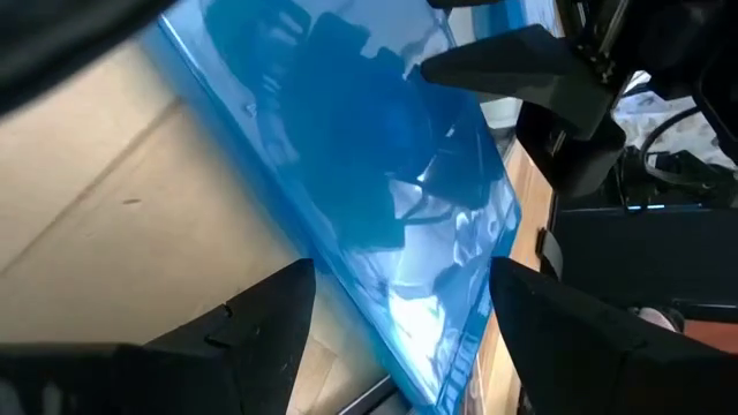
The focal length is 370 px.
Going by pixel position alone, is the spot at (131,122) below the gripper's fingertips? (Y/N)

N.

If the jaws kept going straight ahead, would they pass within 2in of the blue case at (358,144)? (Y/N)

Y

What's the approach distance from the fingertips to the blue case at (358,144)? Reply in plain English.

Looking down the gripper's axis, the fingertips are behind the blue case at (358,144) by 0.048m.

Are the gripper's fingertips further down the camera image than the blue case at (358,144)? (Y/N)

Y.

